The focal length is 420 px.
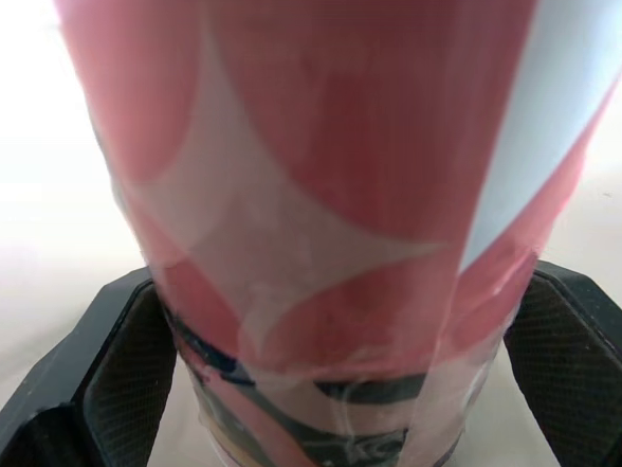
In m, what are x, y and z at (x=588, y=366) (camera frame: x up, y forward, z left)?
(-0.020, 0.062, -0.042)

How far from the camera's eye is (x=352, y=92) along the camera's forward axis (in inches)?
1.80

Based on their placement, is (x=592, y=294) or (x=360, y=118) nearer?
(x=360, y=118)

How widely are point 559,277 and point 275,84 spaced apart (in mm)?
60

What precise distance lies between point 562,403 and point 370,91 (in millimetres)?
59

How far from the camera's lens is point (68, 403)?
2.15 inches

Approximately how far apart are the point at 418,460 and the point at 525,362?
0.088ft

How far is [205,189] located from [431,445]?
0.06 metres

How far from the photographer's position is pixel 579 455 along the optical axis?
64 mm

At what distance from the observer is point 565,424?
0.07m

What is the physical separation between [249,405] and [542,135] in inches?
2.38

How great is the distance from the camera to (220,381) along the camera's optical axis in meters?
0.06

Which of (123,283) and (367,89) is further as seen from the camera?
(123,283)

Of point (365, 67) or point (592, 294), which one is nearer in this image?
point (365, 67)

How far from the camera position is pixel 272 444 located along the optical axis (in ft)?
0.21

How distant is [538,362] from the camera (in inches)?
2.86

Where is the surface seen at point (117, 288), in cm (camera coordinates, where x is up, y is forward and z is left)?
(-1.0, 7.2, 3.4)

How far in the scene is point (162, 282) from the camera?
0.06m

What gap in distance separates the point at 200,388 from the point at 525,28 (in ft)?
0.23

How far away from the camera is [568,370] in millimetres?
66

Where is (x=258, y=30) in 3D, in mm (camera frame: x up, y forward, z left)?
(22, 46, 6)
